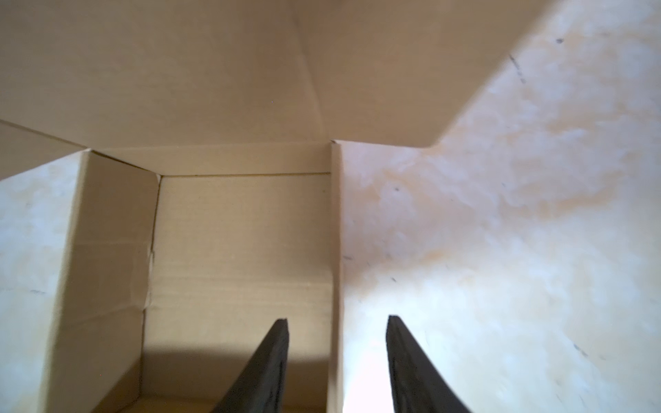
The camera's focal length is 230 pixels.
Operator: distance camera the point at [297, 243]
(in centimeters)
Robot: 16.7 cm
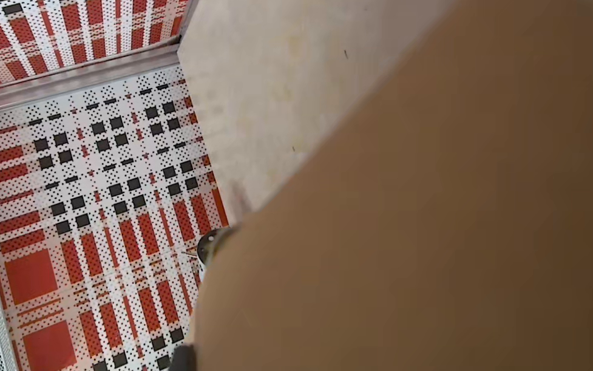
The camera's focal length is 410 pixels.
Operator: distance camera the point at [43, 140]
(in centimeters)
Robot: 62.6 cm
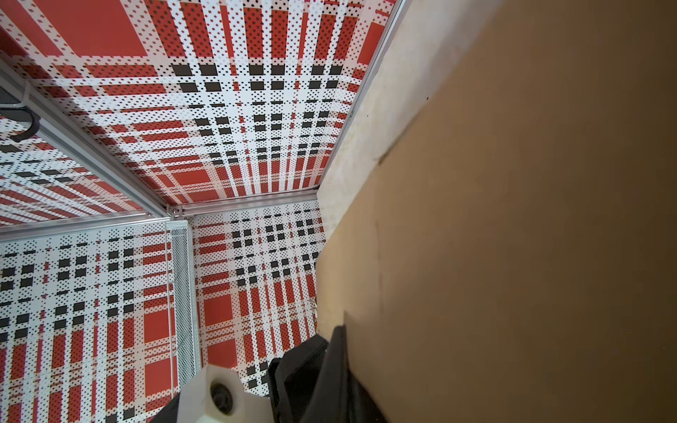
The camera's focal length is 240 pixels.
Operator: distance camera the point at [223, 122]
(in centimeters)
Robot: 45.6 cm
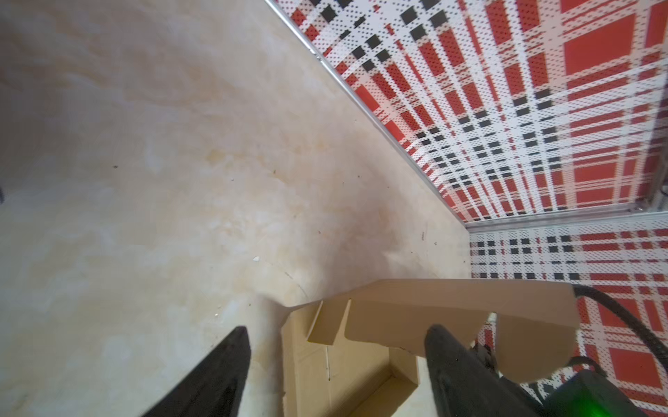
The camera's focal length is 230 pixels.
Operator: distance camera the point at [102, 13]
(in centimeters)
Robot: 19.9 cm
